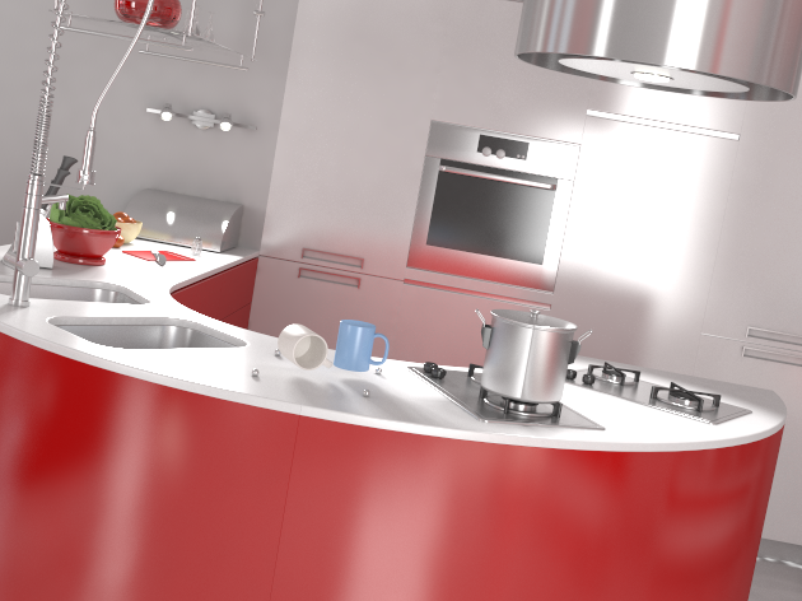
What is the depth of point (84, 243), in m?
3.452
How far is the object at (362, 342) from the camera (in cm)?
250.9
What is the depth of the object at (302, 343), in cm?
243.8
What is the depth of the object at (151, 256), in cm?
392.2
